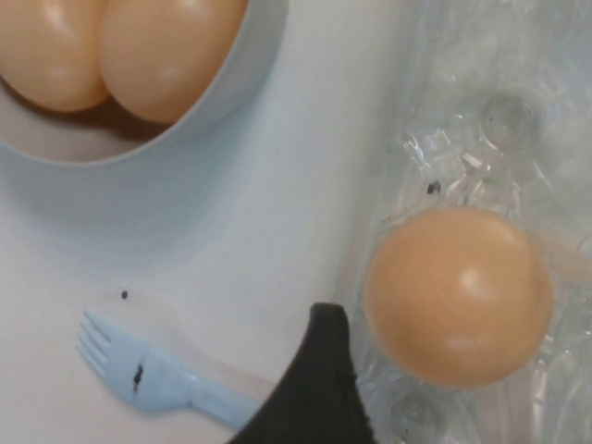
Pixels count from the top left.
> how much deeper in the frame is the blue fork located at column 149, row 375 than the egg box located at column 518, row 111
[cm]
4.9
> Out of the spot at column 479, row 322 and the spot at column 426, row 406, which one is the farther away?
spot at column 426, row 406
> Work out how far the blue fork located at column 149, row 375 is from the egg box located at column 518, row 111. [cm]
15.7
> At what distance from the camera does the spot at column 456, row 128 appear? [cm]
17.1
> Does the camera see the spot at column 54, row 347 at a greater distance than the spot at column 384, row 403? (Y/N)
Y
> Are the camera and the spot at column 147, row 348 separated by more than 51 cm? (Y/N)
N
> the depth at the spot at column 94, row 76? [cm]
17.9
